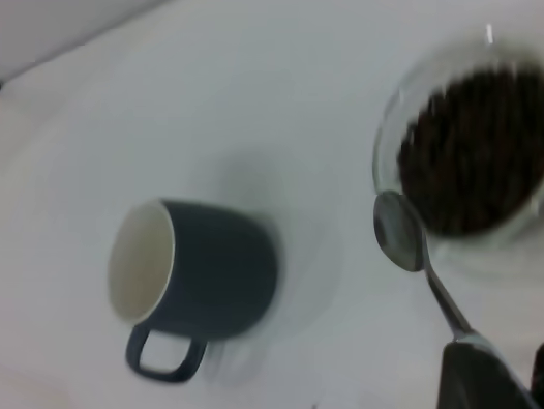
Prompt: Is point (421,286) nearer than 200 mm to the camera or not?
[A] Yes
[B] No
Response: B

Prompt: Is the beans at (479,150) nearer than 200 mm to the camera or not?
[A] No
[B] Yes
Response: A

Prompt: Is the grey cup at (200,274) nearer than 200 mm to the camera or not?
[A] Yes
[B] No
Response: B

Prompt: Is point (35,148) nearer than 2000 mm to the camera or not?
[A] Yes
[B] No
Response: A

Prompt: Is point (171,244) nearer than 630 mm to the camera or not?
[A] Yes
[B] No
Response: A

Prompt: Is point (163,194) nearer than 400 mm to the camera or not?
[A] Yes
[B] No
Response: B

